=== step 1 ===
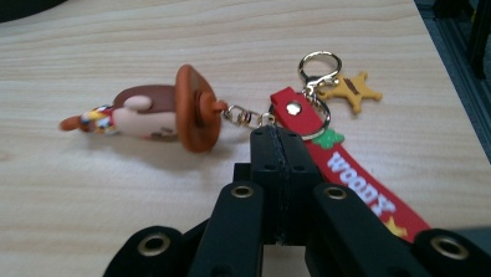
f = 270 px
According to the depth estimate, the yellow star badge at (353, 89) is 0.14 m from the camera.
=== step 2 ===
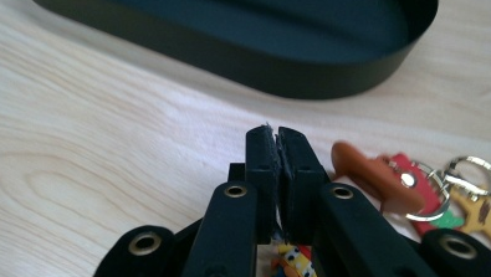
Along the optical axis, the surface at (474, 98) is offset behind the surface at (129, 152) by 0.02 m.
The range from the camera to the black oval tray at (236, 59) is 0.14 m.
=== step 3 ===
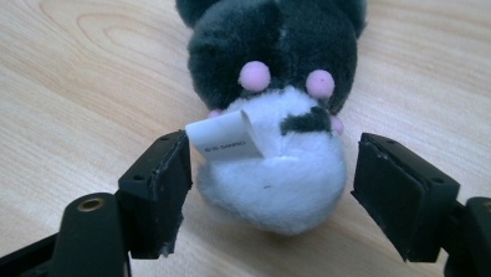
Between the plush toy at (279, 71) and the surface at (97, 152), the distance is 0.10 m.
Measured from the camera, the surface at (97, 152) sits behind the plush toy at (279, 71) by 0.04 m.
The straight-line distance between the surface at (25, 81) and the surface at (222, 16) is 0.13 m.
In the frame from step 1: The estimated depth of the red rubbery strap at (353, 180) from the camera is 0.10 m.
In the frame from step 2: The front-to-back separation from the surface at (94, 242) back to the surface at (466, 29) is 0.07 m.
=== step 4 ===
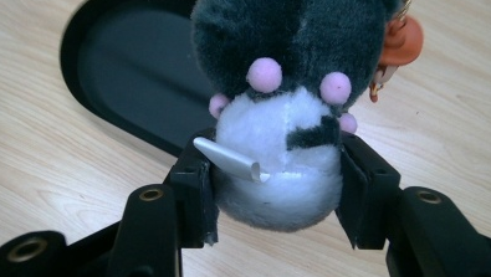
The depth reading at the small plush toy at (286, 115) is 0.08 m.
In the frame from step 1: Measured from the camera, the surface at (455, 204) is 0.11 m away.
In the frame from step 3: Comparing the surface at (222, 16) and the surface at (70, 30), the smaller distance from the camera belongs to the surface at (222, 16).
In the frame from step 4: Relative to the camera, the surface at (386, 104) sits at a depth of 0.29 m.
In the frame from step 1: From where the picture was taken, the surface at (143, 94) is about 0.11 m away.
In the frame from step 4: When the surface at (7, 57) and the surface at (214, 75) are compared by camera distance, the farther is the surface at (7, 57).
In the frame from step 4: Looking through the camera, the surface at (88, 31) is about 0.30 m away.
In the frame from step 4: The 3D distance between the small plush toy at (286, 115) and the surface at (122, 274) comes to 0.06 m.
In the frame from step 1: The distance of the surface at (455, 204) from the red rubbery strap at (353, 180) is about 0.05 m.
